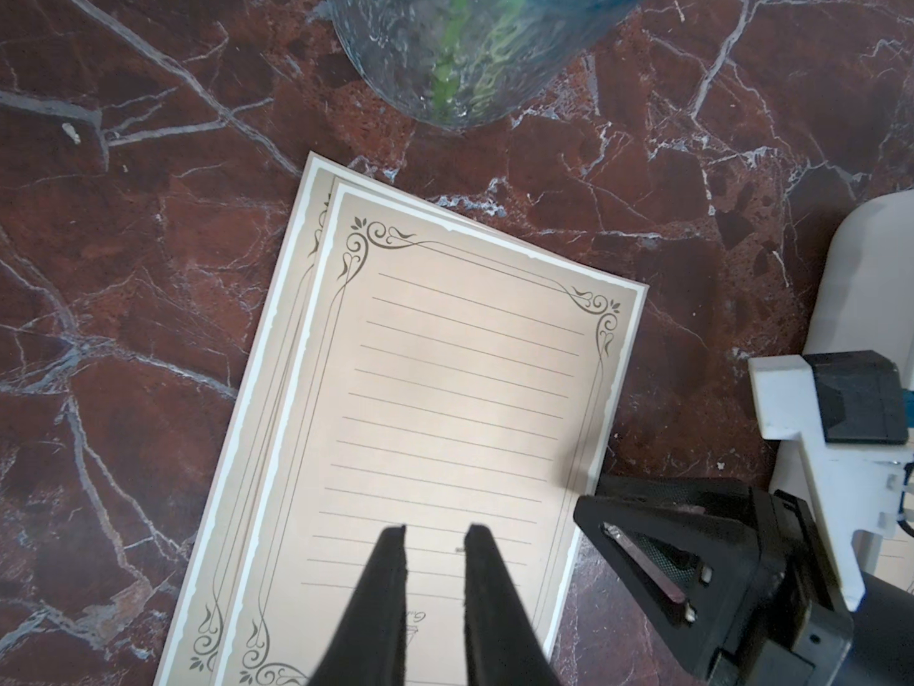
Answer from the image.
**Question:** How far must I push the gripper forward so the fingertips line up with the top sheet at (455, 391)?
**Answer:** 12.3 cm

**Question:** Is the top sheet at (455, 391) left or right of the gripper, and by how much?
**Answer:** right: 1.0 cm

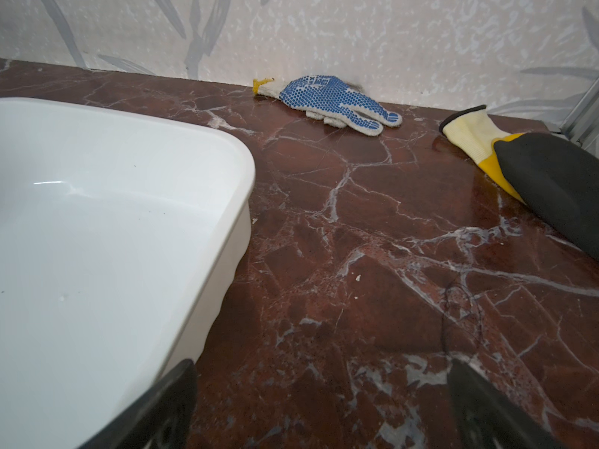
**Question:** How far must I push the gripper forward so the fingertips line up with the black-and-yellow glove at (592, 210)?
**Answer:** 13.6 cm

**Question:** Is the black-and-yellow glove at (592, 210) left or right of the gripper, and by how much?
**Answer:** right: 22.8 cm

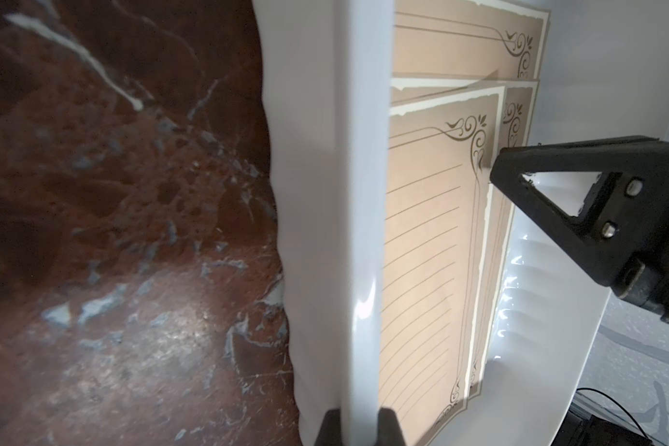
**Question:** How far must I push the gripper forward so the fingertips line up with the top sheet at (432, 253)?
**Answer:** 10.0 cm

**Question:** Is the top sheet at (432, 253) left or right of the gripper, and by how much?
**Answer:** right: 4.0 cm

